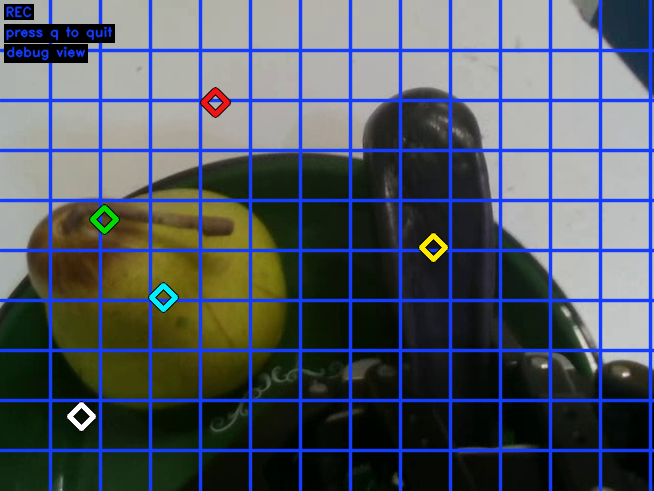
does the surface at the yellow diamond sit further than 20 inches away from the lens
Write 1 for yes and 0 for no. 0
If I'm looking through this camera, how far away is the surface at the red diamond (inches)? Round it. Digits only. 12
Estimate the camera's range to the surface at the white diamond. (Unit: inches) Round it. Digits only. 9
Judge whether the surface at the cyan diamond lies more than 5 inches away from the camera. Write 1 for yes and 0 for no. 1
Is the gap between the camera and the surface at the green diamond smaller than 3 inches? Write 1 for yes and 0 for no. 0
